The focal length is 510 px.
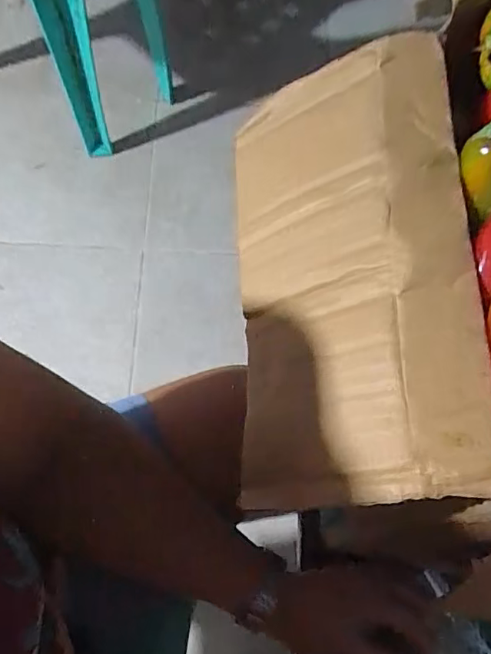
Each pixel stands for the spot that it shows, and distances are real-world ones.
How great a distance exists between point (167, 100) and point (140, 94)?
6.5cm

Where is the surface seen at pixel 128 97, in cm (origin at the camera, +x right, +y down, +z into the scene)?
(-27.5, -50.8, 130.9)

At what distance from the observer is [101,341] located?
103.7 cm

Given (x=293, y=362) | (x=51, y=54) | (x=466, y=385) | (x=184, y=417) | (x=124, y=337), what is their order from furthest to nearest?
1. (x=51, y=54)
2. (x=124, y=337)
3. (x=184, y=417)
4. (x=293, y=362)
5. (x=466, y=385)

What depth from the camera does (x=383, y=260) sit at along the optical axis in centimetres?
26.0

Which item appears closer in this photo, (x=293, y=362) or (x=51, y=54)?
(x=293, y=362)

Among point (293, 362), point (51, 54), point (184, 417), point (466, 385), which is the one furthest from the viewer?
point (51, 54)

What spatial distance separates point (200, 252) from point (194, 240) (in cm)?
2.6

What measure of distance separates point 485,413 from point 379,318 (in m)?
0.06

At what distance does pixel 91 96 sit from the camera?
1.22 meters

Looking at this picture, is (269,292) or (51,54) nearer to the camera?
(269,292)

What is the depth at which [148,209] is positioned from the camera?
1.15 metres

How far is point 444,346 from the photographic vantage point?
0.24 m

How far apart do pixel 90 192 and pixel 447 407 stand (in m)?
1.12

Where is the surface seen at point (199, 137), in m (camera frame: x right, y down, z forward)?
(-0.103, -0.389, 1.210)

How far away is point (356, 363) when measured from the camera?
24.6 centimetres

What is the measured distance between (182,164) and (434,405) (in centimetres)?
106.6

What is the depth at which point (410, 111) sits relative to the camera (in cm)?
28.7

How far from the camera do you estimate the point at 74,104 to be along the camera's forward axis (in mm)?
1276

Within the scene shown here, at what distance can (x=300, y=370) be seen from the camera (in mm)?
265

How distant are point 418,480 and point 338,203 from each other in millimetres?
148

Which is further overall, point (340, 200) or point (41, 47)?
point (41, 47)

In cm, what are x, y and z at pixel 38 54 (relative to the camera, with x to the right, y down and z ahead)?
(-46.2, -57.8, 125.7)
